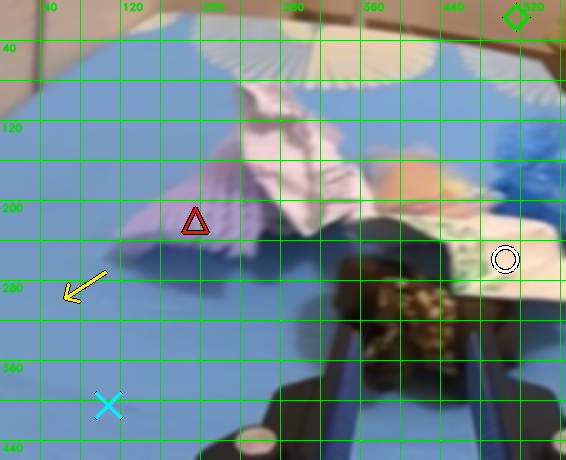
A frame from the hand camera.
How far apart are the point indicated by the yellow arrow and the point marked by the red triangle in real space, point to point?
7.4 centimetres
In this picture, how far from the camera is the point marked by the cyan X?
19.5 centimetres
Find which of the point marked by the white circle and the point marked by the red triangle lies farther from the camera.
the point marked by the red triangle
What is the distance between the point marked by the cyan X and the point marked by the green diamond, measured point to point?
158.6 centimetres
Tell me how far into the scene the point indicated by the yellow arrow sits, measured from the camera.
23.7 centimetres
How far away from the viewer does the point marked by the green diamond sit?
139.6 centimetres
